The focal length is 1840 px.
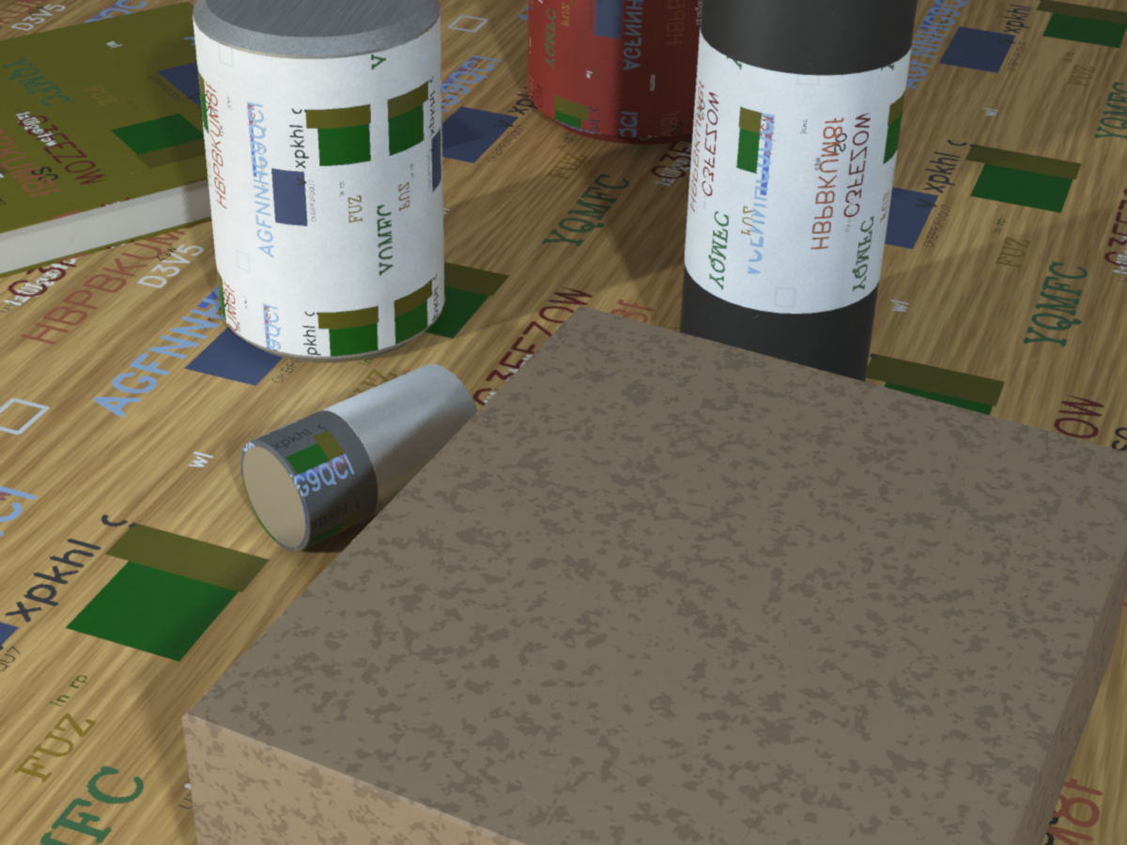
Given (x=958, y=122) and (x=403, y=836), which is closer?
(x=403, y=836)

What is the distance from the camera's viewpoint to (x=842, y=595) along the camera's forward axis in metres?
0.397

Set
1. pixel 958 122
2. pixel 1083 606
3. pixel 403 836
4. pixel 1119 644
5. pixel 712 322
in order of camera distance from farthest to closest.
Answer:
pixel 958 122 > pixel 712 322 > pixel 1119 644 > pixel 1083 606 > pixel 403 836

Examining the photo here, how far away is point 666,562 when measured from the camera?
0.405m

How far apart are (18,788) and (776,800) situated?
0.189m

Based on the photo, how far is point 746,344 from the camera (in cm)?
55.2

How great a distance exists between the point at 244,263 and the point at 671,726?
0.266m

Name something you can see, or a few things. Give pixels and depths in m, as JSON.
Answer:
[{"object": "can", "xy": [324, 171], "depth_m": 0.547}]

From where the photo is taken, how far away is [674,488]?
0.428 metres

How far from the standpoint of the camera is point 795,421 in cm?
45.2

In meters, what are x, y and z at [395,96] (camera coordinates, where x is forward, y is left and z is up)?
(0.544, 0.049, 0.096)

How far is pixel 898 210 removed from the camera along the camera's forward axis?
685 millimetres

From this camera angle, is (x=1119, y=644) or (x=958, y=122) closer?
(x=1119, y=644)

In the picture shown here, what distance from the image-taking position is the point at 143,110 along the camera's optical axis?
2.300ft

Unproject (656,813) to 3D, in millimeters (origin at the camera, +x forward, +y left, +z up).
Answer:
(343, -17, -73)

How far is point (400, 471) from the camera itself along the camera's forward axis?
19.96 inches

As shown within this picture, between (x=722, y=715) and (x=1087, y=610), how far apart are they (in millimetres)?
88

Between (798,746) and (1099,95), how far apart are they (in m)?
0.498
